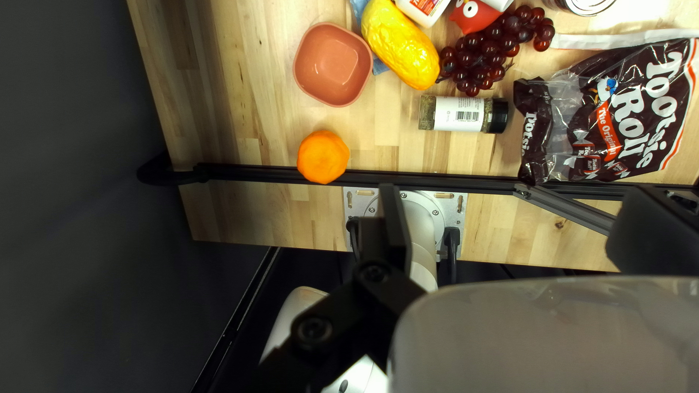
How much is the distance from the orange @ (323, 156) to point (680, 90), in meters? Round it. 0.42 m
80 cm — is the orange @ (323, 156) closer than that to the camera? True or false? true
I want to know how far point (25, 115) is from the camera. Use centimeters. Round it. 43 cm
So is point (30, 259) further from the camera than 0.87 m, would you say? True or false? false
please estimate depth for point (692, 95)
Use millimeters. 458 mm
